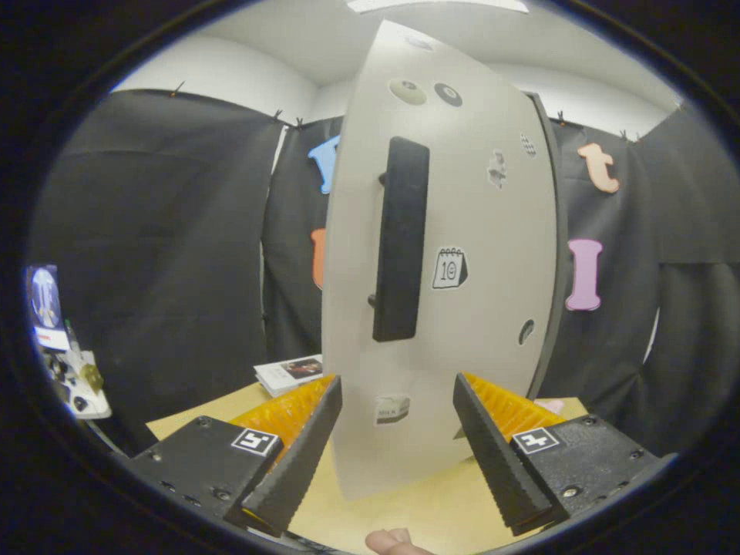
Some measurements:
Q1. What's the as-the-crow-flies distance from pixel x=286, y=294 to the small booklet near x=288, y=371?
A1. ~49.0 cm

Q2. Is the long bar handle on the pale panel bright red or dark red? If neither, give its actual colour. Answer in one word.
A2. Black

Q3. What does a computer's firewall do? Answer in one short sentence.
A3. A firewall monitors network traffic and blocks connections that its rules don't allow.

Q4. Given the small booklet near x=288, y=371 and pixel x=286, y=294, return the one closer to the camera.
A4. The small booklet near x=288, y=371 is closer.

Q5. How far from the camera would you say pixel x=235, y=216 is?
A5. Pixel x=235, y=216 sits about 99.6 cm away.

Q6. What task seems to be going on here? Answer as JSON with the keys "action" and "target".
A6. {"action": "reaching to open or close", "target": "pale door with a handle"}

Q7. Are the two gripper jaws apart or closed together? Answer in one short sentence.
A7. The two gripper jaws are apart.

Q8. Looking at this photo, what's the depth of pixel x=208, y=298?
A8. Maybe 92.5 cm.

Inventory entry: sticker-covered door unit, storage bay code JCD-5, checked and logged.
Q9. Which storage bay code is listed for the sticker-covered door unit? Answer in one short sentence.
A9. The listed storage bay code is JCD-5.

